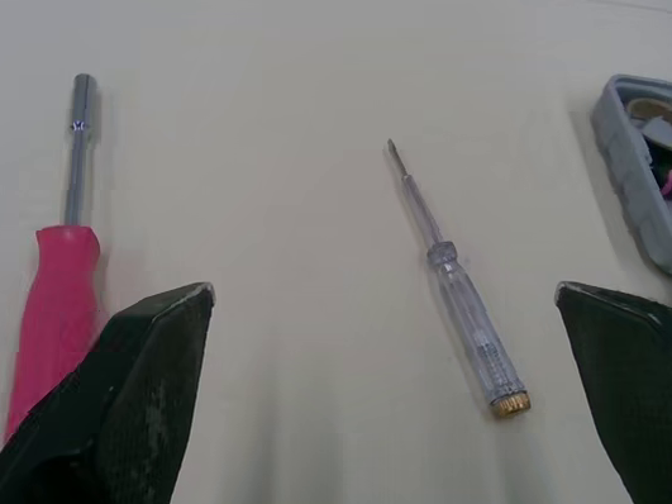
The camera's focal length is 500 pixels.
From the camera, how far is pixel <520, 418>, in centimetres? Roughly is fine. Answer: roughly 17 centimetres
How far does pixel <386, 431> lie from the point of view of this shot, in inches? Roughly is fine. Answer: roughly 7 inches
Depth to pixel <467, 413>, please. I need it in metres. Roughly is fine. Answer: roughly 0.17 metres
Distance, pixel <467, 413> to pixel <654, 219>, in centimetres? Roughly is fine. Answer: roughly 12 centimetres
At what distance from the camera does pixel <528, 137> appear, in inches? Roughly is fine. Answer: roughly 10 inches
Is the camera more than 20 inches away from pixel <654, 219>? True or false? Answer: false
